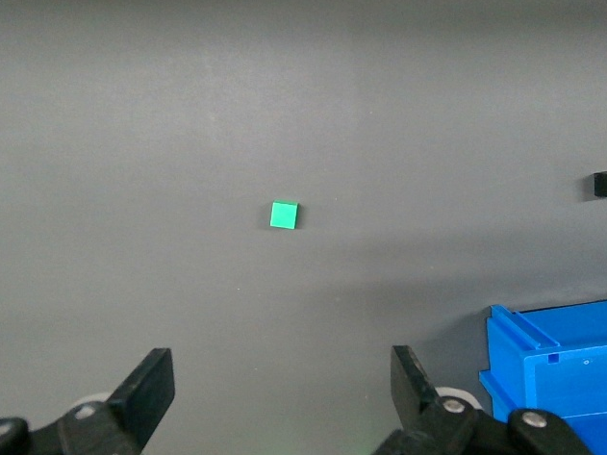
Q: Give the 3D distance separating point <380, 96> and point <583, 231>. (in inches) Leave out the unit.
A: 14.8
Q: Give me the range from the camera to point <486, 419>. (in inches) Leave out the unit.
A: 4.1
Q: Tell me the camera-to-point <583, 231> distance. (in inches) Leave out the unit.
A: 22.2
